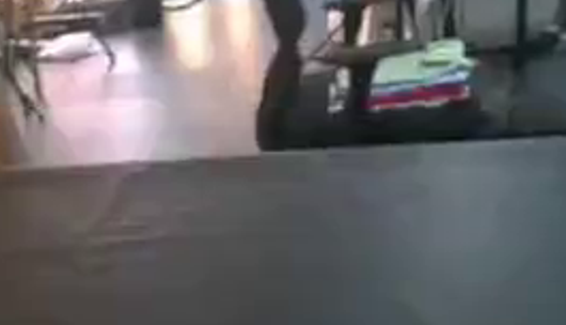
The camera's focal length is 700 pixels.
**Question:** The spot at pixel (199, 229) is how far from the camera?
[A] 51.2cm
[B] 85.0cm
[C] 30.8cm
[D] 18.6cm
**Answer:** A

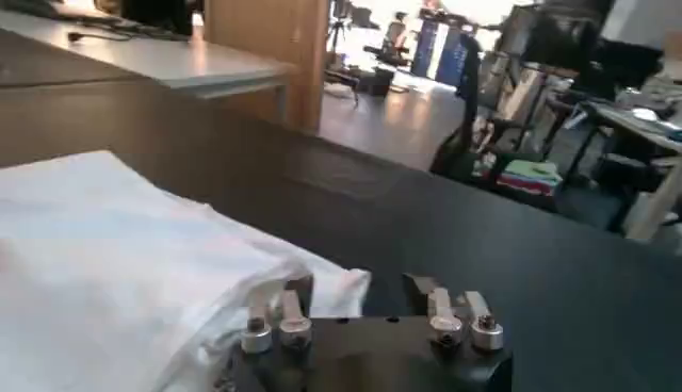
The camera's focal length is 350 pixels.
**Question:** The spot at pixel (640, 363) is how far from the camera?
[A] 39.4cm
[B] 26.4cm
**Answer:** B

